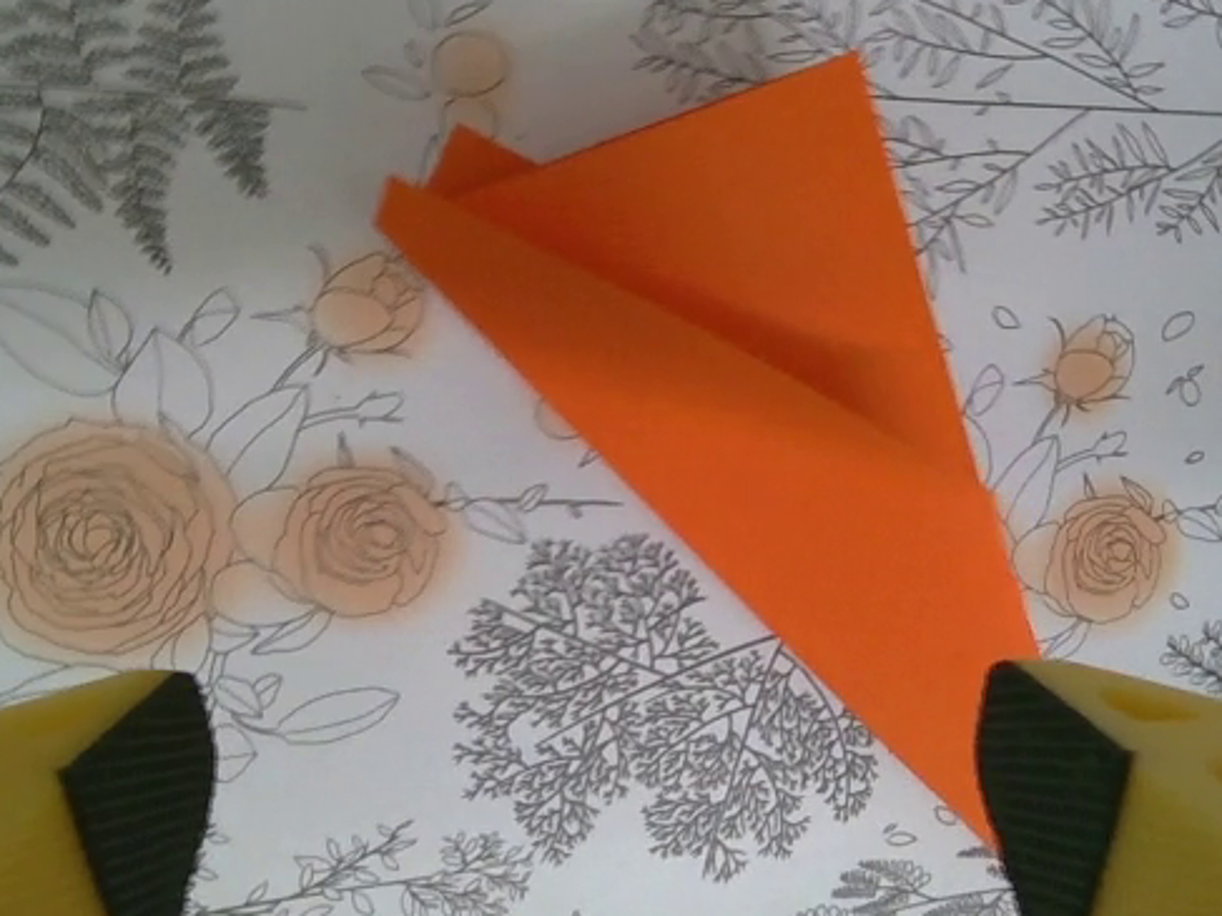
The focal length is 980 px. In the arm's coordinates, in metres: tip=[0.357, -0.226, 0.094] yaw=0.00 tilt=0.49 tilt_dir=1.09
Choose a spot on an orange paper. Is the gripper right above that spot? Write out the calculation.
Orange paper: at (701, 284)
Going straight down, the gripper lands at: (479, 539)
Offset right in the image ≈ 0.039 m
Offset up in the image ≈ 0.044 m
Image right, in the arm's axes = (cos(yaw), sin(yaw)) = (cos(0.00), sin(0.00)) = (1.000, 0.000)
Image up, in the arm's axes = (-sin(yaw), cos(yaw)) = (0.000, 1.000)
Move = offset right × image right + offset up × image up = 0.039 × (1.000, 0.000) + 0.044 × (0.000, 1.000) = (0.039, 0.044) m
Goal = tip + move = (0.357, -0.226) + (0.039, 0.044) = (0.396, -0.182) m
Distance to move = √(0.039² + 0.044²) = 0.059 m
Lined up (within 0.02 m)? 0.059 ≥ 0.02, so no
